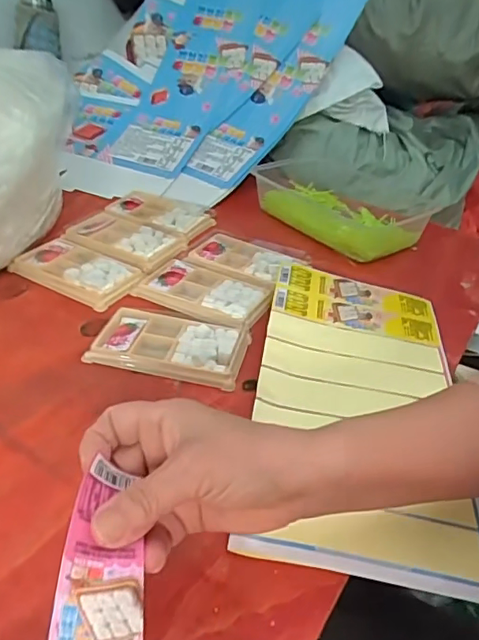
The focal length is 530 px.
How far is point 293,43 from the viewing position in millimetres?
812

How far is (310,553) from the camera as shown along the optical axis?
13.28 inches

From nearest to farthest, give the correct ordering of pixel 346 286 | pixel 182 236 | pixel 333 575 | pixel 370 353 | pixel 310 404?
pixel 333 575
pixel 310 404
pixel 370 353
pixel 346 286
pixel 182 236

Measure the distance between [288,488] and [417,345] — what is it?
29.5 cm

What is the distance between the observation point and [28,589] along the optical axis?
0.309m

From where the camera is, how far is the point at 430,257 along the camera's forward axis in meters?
0.665

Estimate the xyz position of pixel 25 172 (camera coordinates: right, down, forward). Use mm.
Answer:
(-222, -153, 558)

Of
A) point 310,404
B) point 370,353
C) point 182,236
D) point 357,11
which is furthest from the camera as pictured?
point 357,11

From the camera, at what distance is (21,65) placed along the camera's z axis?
0.559m

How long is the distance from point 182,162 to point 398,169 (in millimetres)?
354

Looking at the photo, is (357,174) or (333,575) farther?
(357,174)

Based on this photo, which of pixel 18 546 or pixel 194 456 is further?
pixel 18 546

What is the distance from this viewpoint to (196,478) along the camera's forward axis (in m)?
0.257

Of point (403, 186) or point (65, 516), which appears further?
point (403, 186)

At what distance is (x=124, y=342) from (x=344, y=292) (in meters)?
0.236

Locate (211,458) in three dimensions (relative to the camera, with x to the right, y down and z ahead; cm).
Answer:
(-1.4, 6.8, 26.1)

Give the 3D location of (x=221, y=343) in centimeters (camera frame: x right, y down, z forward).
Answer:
(-1.7, 2.2, 49.1)

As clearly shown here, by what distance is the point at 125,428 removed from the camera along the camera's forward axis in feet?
0.964

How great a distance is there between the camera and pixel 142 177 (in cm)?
80.1

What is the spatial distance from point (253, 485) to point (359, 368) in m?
0.247

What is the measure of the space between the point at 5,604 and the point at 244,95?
2.453ft

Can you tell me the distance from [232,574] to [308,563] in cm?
4.9

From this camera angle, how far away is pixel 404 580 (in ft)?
1.087
